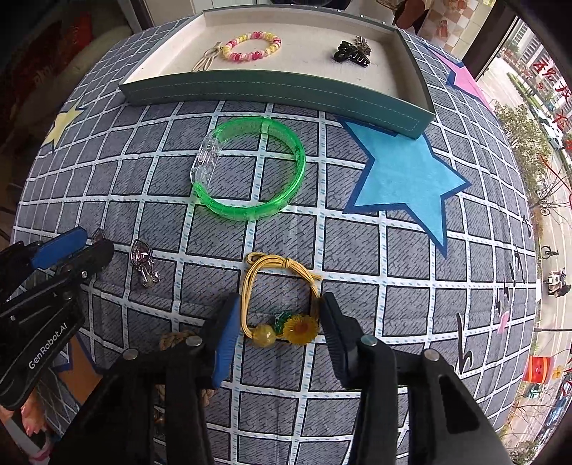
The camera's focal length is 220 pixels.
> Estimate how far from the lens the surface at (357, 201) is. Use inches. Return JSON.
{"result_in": 5.4}
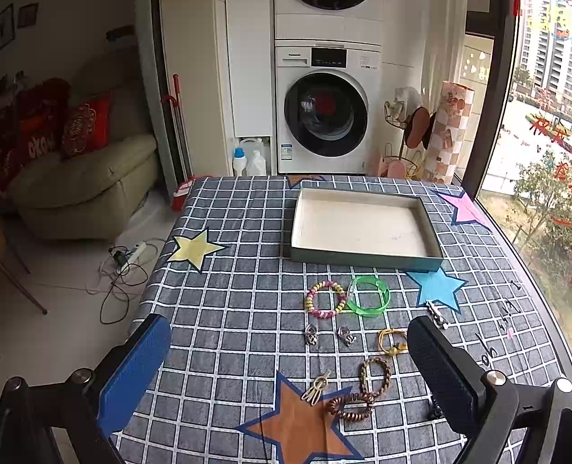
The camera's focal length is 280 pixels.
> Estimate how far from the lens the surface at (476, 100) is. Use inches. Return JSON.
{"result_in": 46.1}
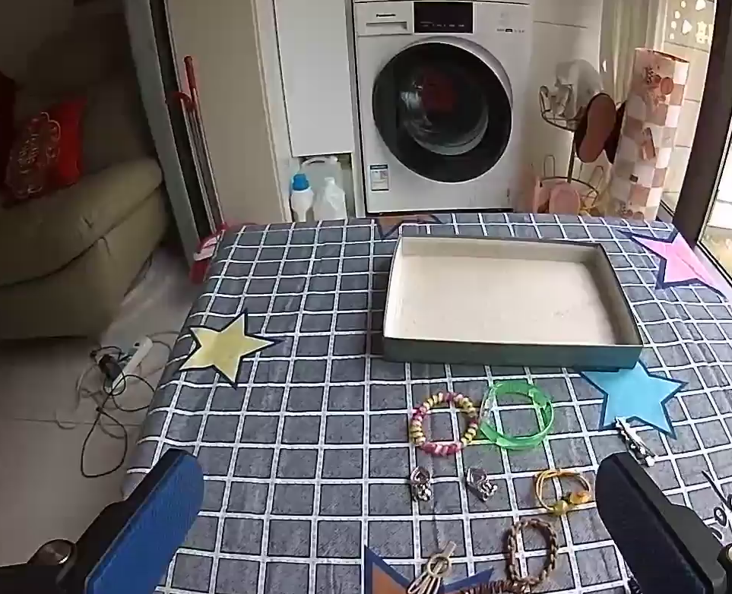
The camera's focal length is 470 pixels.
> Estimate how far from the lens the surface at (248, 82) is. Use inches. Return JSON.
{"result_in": 47.5}
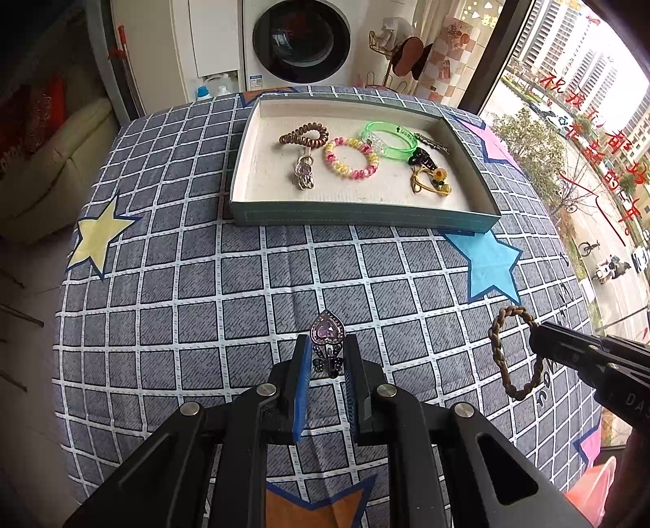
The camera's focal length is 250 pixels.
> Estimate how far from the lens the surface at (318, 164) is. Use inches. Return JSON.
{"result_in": 10.5}
